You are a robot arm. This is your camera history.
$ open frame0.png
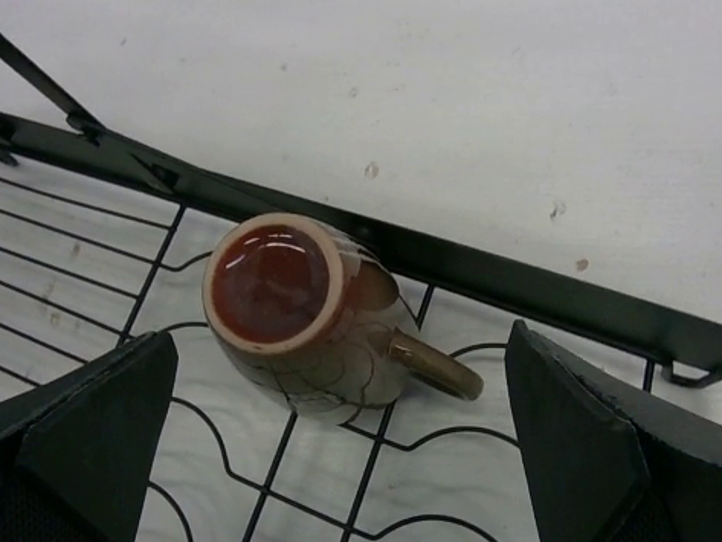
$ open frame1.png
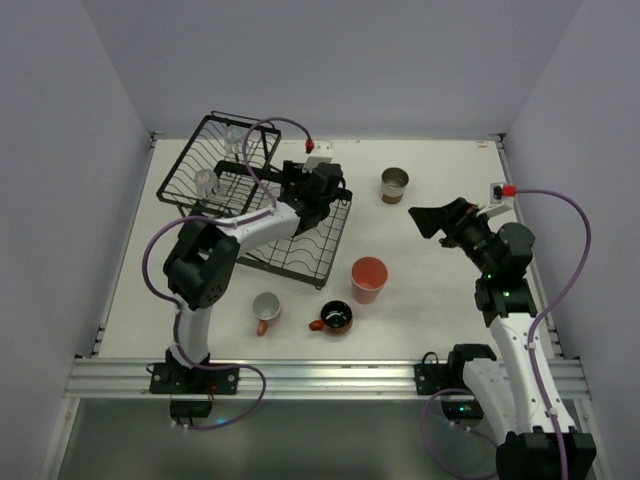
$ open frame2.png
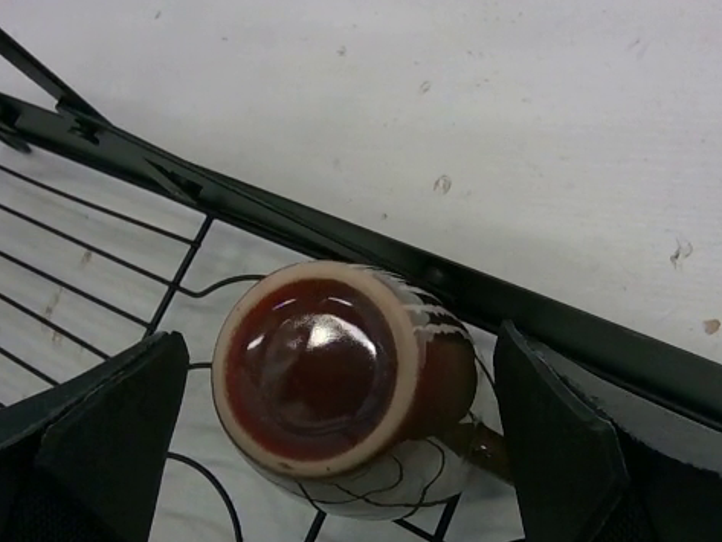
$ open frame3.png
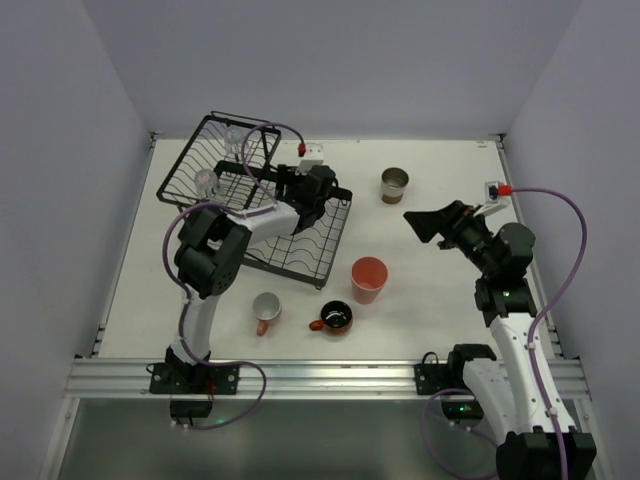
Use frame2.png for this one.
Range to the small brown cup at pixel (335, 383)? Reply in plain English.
Close to 11.0 centimetres.
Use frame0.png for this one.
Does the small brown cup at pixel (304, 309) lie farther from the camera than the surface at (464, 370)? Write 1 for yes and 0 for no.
0
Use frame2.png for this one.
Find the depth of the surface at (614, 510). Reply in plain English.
Somewhere near 7.7 centimetres.
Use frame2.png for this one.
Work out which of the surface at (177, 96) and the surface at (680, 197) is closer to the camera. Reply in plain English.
The surface at (680, 197) is in front.
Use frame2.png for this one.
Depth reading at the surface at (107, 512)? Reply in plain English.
It's roughly 10.4 centimetres from the lens.
